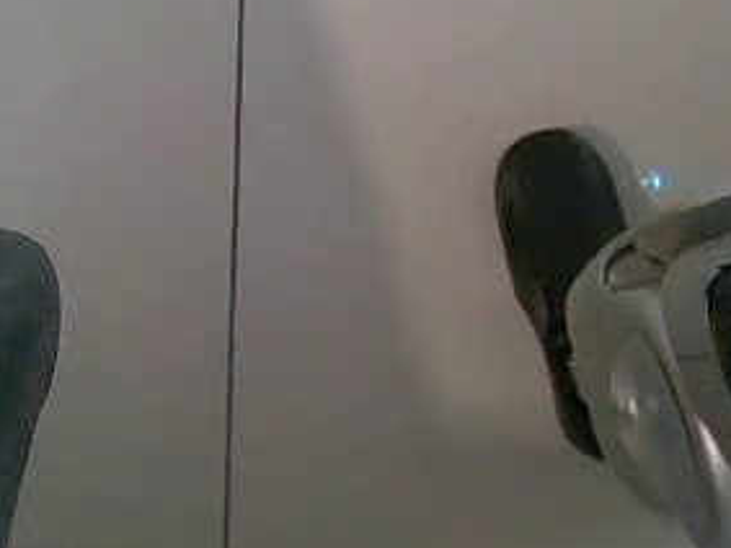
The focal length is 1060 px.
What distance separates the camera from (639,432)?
28.4 centimetres

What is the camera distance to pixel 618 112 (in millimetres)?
585

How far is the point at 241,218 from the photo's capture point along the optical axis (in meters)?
0.605

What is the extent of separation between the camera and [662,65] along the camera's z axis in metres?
0.581

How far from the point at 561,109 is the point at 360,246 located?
0.138 meters

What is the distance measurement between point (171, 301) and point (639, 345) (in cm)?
38.5

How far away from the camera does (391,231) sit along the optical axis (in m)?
0.602

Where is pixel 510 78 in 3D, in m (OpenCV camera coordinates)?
(0.080, -0.111, 0.585)

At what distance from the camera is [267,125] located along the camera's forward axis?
1.948ft

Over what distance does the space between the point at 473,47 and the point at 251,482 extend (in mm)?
288

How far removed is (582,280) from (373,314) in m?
0.269

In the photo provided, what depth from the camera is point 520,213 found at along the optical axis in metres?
0.562

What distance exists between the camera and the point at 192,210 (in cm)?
60.4

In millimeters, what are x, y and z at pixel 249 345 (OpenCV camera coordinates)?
(-71, 42, 619)

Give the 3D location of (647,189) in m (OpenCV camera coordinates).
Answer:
(0.155, -0.048, 0.588)

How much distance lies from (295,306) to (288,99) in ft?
0.398

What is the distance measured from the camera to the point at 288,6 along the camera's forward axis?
581 mm
